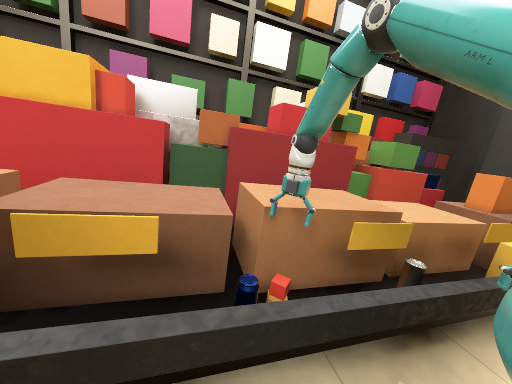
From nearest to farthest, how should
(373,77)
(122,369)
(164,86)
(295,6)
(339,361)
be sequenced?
(122,369) < (339,361) < (164,86) < (295,6) < (373,77)

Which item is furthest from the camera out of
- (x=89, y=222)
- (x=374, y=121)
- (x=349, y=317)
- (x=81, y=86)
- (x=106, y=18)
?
(x=374, y=121)

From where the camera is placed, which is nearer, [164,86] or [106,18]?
[164,86]

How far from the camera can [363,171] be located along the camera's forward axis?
1.633 m

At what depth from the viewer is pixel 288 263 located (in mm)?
727

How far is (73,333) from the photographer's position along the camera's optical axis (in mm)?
399

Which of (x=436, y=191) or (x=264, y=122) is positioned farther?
(x=264, y=122)

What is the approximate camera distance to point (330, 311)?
1.800 ft

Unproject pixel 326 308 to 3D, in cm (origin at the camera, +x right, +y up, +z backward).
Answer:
(19.1, -31.5, -55.7)

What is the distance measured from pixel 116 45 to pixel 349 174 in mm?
2130

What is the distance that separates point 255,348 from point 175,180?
0.886 m

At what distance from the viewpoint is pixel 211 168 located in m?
1.168

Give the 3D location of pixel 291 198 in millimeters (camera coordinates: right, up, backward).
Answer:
(137, -25, -796)

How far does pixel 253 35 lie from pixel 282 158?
4.886 feet

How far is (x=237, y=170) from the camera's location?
1.173 metres

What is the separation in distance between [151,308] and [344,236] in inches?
26.80

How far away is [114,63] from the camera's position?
1.645 metres

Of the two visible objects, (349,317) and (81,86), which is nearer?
(349,317)

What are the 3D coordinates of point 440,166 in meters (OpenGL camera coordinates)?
(2.329, 0.322, -2.600)

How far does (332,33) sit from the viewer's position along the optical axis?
2.201 m

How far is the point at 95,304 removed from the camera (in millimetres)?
586

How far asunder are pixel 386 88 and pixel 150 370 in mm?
3099

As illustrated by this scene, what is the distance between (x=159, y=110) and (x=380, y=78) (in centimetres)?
245.0
